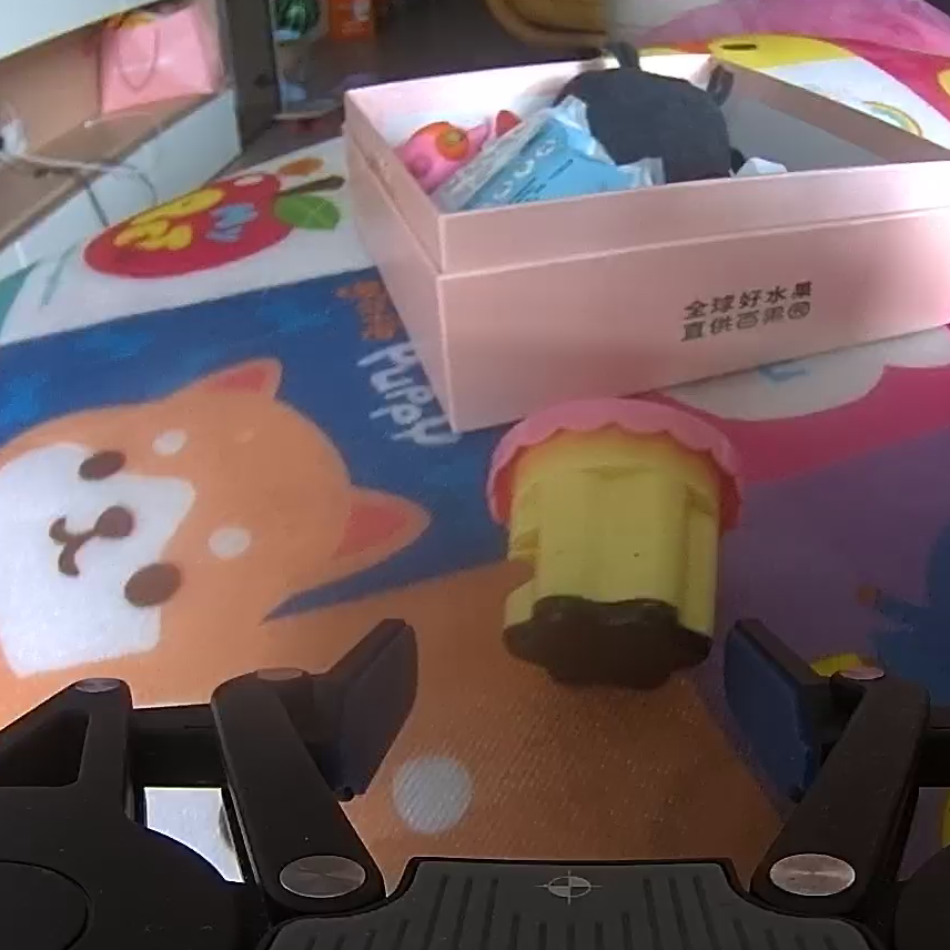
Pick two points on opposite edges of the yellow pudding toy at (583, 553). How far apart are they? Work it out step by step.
Actual span ≈ 3.9 cm
Edge pixels: (507, 549), (718, 561)
Apparent span = √((718 − 507)² + (561 − 549)²) = 211 px
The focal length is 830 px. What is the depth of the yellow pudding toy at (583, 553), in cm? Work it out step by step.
Depth = focal length × actual span ÷ apparent span = 830 × 3.9 ÷ 211 = 15.3 cm
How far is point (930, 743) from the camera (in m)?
0.088
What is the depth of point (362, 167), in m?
0.319
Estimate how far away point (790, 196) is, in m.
0.244
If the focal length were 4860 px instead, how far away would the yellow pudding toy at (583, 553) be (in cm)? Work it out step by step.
Depth = focal length × actual span ÷ apparent span = 4860 × 3.9 ÷ 211 = 89.8 cm
